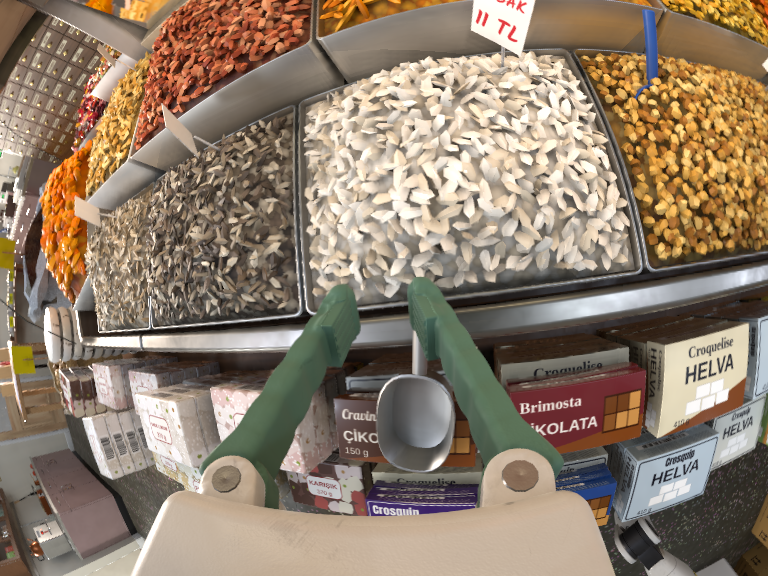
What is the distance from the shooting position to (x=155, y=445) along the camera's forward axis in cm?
38.4

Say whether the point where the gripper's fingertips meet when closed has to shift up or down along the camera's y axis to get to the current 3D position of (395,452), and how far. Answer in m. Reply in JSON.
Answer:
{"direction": "down", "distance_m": 0.160}

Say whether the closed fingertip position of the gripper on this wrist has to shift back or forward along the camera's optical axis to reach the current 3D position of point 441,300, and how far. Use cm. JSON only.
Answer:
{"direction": "back", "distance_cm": 2.4}

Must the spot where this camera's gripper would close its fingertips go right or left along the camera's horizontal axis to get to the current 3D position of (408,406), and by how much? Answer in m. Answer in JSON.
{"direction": "right", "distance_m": 0.025}

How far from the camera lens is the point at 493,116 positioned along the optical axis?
0.665 ft

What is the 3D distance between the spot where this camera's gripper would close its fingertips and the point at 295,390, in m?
0.081

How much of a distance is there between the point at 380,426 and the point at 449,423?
0.226 ft

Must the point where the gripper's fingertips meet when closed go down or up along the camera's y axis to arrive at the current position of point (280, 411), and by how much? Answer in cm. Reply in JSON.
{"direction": "down", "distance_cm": 3.2}

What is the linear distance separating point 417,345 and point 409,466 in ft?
0.454

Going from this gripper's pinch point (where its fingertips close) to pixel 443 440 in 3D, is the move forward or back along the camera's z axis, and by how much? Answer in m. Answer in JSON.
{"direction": "forward", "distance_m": 0.104}

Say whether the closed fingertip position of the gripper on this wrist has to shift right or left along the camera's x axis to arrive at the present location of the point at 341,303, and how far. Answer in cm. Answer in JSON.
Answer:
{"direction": "left", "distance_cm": 2.2}

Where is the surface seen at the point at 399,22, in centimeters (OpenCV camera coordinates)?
(1.4, -24.8, 20.7)

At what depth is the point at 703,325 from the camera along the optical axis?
0.248 meters

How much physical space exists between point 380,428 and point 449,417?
6.9 cm

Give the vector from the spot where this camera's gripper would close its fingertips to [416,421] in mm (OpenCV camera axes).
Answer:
(34, 128, 117)

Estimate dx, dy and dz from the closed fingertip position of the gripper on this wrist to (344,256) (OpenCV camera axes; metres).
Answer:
(-0.033, -0.038, 0.079)

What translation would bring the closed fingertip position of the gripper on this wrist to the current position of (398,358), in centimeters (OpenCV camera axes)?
(2.4, 10.4, 31.0)

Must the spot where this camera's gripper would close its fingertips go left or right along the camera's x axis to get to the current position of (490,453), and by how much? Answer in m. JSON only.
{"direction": "right", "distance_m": 0.032}

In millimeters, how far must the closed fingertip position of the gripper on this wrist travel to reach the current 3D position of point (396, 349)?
388

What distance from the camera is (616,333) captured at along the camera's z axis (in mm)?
374
